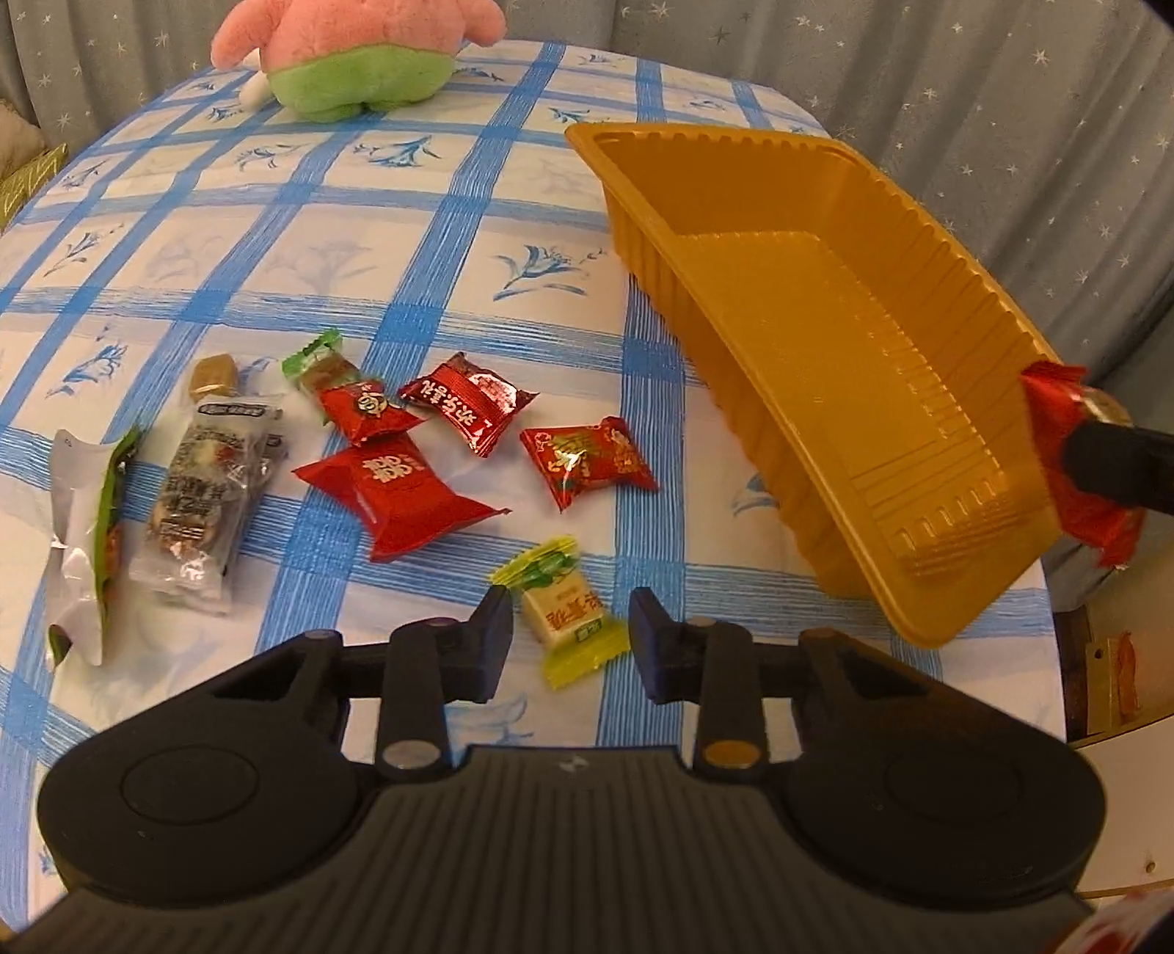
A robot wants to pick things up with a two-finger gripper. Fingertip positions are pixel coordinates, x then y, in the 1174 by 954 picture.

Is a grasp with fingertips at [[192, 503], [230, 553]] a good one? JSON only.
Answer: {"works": false, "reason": "too_narrow"}

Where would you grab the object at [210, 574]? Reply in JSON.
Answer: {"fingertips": [[149, 481], [321, 451]]}

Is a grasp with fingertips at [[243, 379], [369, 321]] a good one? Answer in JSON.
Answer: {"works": false, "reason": "slips"}

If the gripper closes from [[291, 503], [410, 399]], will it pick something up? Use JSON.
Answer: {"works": true}

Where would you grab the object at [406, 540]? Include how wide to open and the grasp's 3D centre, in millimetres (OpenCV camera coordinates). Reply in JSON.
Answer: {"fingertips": [[293, 514], [440, 426]], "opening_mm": 65, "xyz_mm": [-75, 1, 192]}

